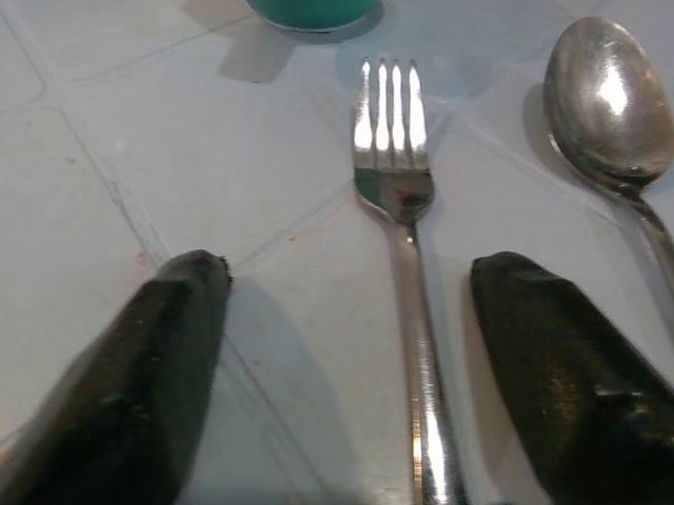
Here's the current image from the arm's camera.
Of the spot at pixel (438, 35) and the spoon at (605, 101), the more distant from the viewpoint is the spot at pixel (438, 35).
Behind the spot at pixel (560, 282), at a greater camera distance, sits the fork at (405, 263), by 2.2 cm.
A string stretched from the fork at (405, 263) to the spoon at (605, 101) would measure 7.4 cm.
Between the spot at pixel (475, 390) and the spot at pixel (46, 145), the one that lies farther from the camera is the spot at pixel (46, 145).
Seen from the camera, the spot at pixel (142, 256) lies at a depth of 10.1 cm.
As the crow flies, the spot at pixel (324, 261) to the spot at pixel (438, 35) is 11.4 cm.
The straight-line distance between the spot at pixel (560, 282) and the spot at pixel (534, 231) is 2.9 cm.
